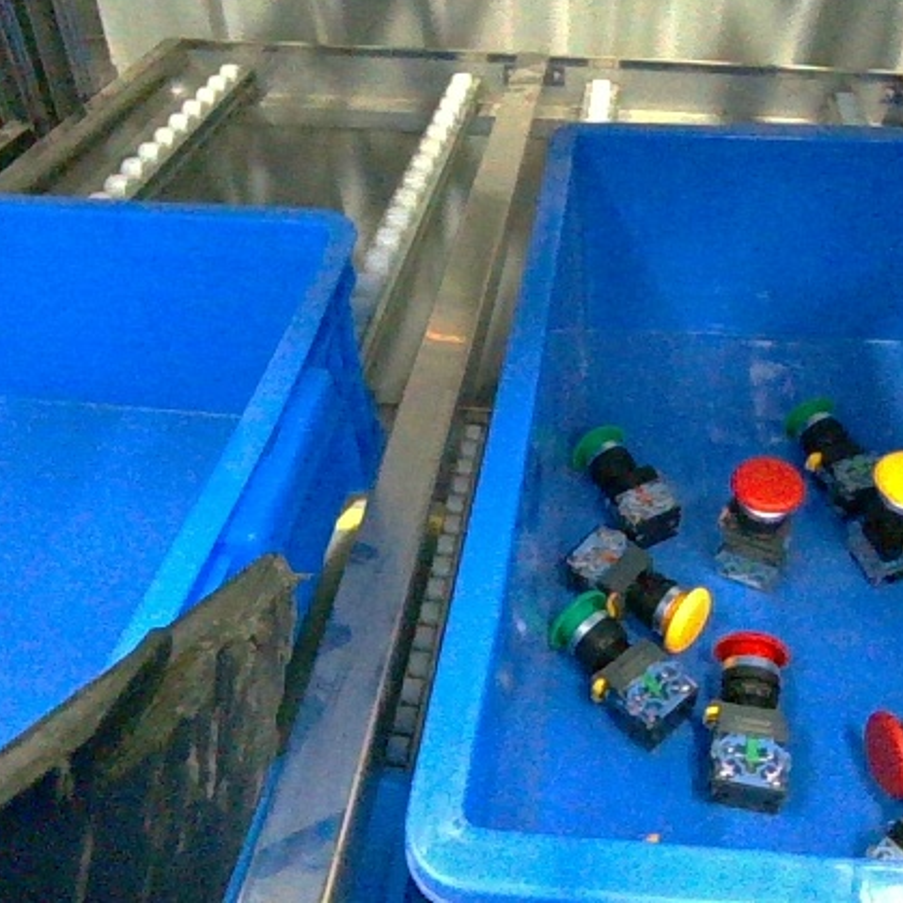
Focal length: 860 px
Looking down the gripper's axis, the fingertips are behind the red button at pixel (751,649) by 242 mm.
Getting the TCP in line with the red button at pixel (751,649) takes 91 mm right and 267 mm down.
